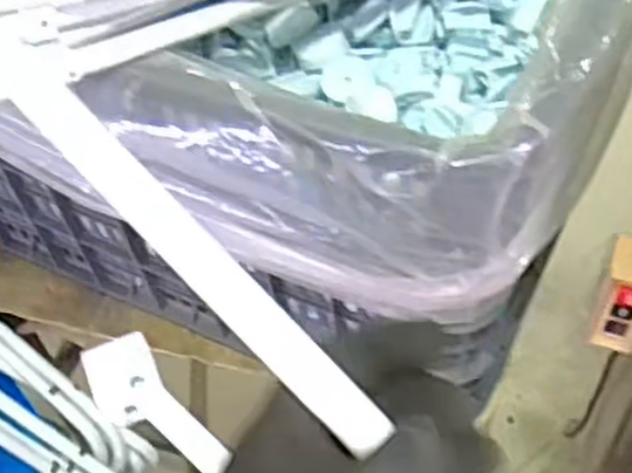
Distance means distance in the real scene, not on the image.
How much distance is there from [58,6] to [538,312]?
4.391 ft

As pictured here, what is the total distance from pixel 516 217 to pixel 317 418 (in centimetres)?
33.4

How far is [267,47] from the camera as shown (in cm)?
75.8

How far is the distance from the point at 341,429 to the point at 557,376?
1537 millimetres

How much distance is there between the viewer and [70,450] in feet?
3.27

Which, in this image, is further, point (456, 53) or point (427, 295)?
point (456, 53)

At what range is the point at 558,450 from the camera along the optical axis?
1391 millimetres

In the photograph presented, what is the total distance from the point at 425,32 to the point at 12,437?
64.4 centimetres

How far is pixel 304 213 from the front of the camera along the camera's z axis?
0.62 m

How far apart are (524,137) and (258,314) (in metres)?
0.28

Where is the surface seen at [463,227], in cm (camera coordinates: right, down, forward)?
(9.5, -0.6, 55.1)

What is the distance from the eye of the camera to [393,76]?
750 millimetres

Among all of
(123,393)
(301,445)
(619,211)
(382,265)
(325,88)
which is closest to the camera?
(301,445)

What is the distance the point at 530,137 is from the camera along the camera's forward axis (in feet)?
1.63

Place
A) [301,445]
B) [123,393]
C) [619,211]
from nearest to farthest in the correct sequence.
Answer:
1. [301,445]
2. [123,393]
3. [619,211]

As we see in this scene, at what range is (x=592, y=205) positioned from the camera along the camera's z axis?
1.61 m

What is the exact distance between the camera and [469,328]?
2.171 ft

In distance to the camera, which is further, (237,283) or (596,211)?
(596,211)

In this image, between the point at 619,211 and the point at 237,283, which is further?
the point at 619,211

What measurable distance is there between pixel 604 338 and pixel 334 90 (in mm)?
316

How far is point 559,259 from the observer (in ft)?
5.54

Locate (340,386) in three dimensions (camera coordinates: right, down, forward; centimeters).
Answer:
(0.8, 4.8, 27.6)

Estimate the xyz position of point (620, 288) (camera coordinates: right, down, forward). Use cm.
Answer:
(24.5, 4.2, 68.7)
